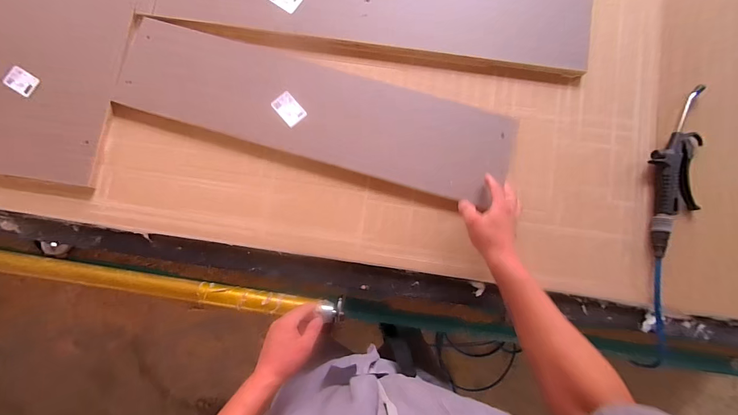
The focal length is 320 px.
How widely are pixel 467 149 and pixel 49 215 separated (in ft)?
2.71

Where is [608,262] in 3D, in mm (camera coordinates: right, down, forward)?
(444, 102, 602)

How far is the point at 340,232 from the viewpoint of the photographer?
2.008 feet

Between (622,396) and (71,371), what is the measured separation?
7.068 feet

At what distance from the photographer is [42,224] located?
63.6cm

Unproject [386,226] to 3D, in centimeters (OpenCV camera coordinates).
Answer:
(3.2, 3.6, 60.6)

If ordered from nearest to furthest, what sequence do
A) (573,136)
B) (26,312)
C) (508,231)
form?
(508,231) < (573,136) < (26,312)

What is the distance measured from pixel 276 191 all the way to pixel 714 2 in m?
0.93

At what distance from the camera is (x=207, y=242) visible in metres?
0.62

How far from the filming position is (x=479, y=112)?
1.997 ft

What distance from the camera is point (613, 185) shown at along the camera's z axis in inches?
23.74

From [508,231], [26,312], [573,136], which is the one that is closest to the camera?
[508,231]

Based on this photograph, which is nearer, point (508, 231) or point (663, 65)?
point (508, 231)

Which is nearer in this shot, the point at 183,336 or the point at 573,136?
the point at 573,136

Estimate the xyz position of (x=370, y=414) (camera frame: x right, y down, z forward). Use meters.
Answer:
(0.001, 0.199, 0.311)

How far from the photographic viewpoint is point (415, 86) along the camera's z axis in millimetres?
645

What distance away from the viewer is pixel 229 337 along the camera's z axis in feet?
4.98

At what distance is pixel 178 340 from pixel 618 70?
1.82 meters

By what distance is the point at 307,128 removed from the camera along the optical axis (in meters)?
0.72

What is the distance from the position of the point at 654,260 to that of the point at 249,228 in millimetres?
733

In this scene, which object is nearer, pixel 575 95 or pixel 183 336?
pixel 575 95

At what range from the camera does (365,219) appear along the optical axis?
23.95 inches

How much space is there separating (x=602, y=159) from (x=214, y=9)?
905 millimetres
